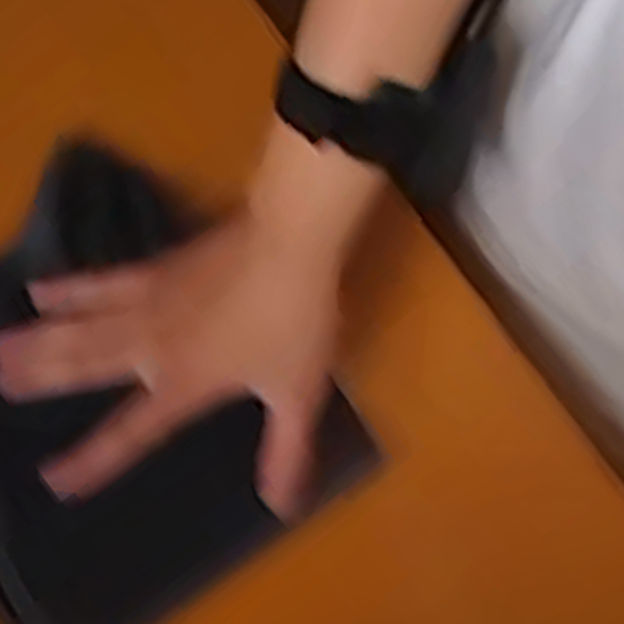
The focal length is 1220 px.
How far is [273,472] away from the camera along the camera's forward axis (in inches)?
21.20

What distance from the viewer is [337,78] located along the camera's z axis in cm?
48.8

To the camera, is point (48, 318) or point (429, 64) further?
point (48, 318)

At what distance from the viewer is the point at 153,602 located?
0.55 metres

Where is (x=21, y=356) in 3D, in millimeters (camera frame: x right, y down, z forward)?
(-136, 21, 564)

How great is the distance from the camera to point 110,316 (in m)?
0.56

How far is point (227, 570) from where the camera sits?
1.809ft

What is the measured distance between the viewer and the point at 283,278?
53.0 cm

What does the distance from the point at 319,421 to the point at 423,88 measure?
152 mm

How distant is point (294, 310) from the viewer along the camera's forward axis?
53.2 centimetres

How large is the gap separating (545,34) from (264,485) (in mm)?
228

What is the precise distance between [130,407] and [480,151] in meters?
0.20

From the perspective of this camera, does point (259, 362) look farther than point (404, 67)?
Yes

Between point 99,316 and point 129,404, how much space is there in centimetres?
4.5

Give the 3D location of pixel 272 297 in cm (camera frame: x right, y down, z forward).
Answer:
(-1.7, -0.6, 53.3)

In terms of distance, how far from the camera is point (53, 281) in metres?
0.58

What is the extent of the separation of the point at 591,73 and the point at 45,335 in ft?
0.89

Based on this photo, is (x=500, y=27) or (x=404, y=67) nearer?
(x=404, y=67)

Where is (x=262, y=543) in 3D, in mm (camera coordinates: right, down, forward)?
(-22, 104, 550)

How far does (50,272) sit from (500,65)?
0.23 metres

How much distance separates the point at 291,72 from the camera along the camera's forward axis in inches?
19.69
